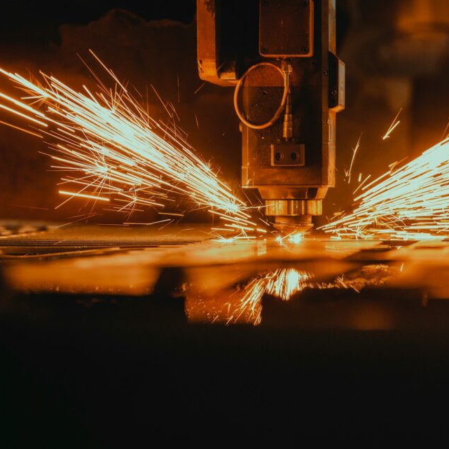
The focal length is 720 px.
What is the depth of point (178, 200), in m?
1.169
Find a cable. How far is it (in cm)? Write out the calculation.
Position in the image: (278, 109)
Opposite edges: (252, 129), (272, 63)
Size in pixels = √((272 - 252)² + (129 - 63)²) = 69 px
Real size ≈ 8.0 cm
Depth = focal length · real size / size in pixels = 720 · 8.0 / 69 = 83.5 cm
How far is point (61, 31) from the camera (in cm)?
117.2
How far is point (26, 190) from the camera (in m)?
1.201
